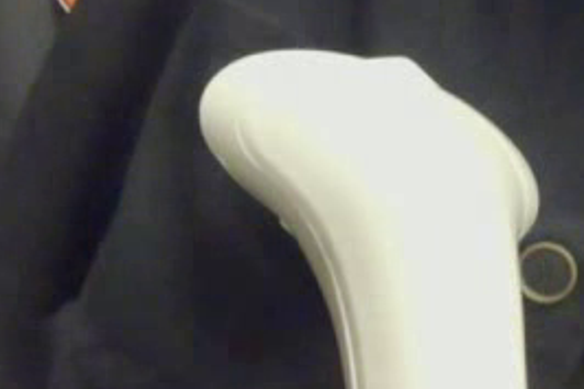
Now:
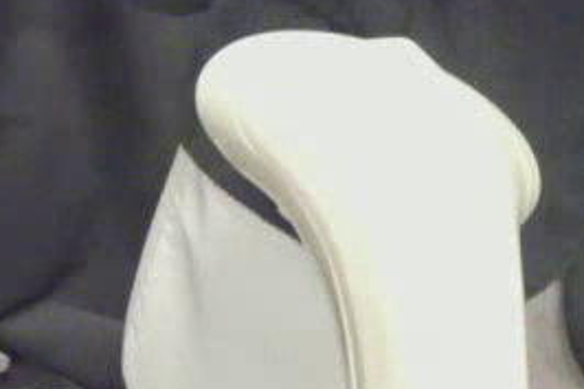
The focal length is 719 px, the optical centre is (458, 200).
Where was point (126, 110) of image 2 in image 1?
[23, 324]
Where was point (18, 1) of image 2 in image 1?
out of view
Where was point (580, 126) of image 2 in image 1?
out of view
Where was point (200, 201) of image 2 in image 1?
out of view
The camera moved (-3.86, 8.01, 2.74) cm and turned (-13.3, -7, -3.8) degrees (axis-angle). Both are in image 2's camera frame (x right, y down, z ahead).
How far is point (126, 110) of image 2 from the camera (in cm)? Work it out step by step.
In image 1: (23, 324)
Lens distortion: too large to triangulate
Depth ~ 94.8 cm
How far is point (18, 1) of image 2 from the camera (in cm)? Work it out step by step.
In image 1: out of view, so can't triangulate
Depth ~ 81.0 cm
